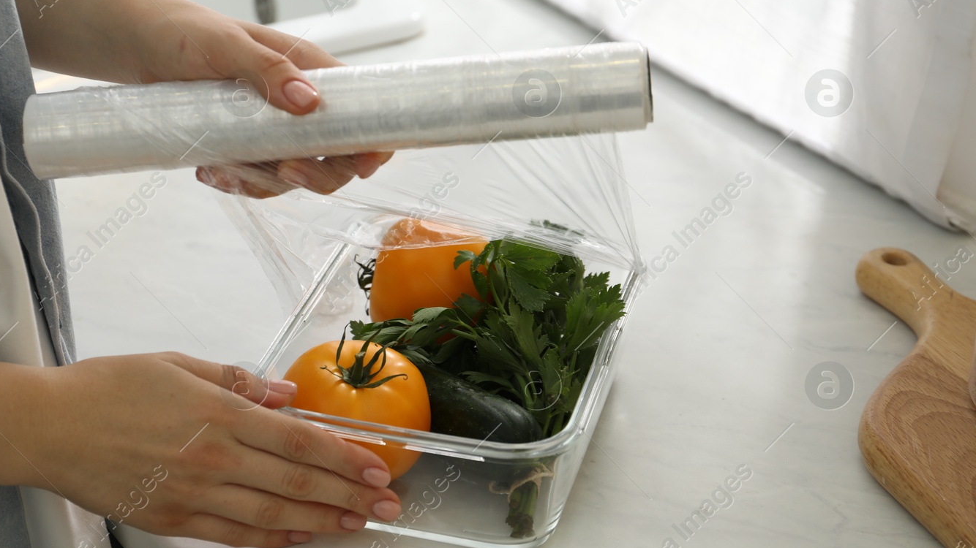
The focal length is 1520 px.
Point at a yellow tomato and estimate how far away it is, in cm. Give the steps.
Location: (364, 392)
Edges: (302, 354), (429, 429)
Size in the image = √((429 − 302)² + (429 − 354)²) = 147 px
Real size ≈ 7.0 cm
Distance from the camera = focal length × real size ÷ size in the image = 1520 × 7.0 ÷ 147 = 72.4 cm
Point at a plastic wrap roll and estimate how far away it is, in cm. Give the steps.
Location: (343, 113)
Edges: (25, 137), (647, 85)
Size in the image = √((647 − 25)² + (137 − 85)²) = 624 px
Real size ≈ 28.9 cm
Distance from the camera = focal length × real size ÷ size in the image = 1520 × 28.9 ÷ 624 = 70.4 cm
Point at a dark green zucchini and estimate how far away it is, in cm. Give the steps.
Location: (475, 411)
Edges: (419, 370), (541, 438)
Size in the image = √((541 − 419)² + (438 − 370)²) = 140 px
Real size ≈ 6.6 cm
Distance from the camera = focal length × real size ÷ size in the image = 1520 × 6.6 ÷ 140 = 71.7 cm
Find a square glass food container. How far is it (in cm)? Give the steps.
Location: (451, 463)
Edges: (289, 319), (560, 512)
Size in the image = √((560 − 289)² + (512 − 319)²) = 333 px
Real size ≈ 15.9 cm
Distance from the camera = focal length × real size ÷ size in the image = 1520 × 15.9 ÷ 333 = 72.6 cm
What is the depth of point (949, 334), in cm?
83.4
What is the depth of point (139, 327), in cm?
89.6
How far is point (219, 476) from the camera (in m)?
0.705
